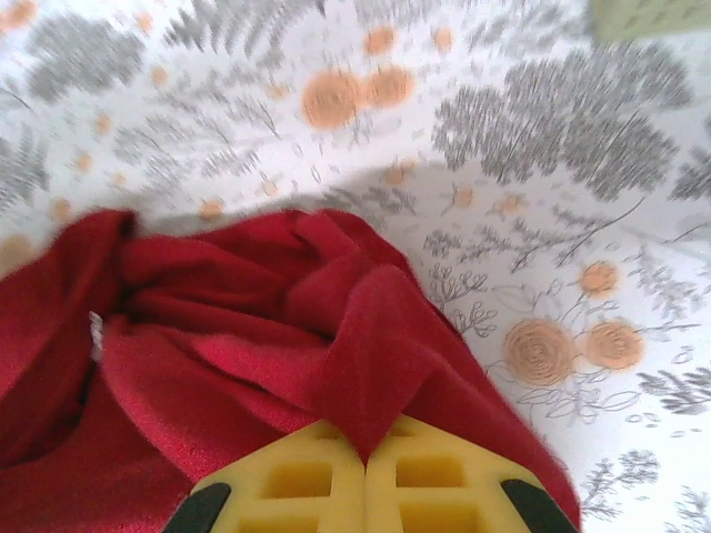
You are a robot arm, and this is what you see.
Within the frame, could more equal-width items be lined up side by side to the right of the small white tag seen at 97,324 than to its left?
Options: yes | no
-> yes
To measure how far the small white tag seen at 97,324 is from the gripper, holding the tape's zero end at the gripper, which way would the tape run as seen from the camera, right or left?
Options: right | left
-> left
